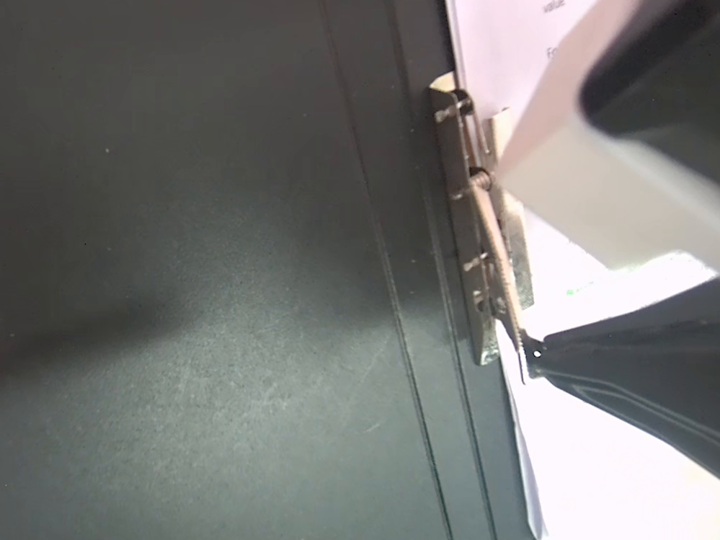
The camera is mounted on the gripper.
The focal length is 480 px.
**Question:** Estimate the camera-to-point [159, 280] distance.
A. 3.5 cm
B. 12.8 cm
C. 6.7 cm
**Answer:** B

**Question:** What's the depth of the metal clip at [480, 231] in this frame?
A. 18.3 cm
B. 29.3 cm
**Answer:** A

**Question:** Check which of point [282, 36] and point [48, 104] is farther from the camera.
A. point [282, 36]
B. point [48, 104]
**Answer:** A

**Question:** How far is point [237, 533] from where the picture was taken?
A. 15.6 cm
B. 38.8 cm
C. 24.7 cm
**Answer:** A

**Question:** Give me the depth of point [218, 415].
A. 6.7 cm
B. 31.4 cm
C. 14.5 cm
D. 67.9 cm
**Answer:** C

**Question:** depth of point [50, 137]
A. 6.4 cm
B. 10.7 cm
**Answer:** B

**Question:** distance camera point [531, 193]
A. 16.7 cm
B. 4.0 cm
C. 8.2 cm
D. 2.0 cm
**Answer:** C

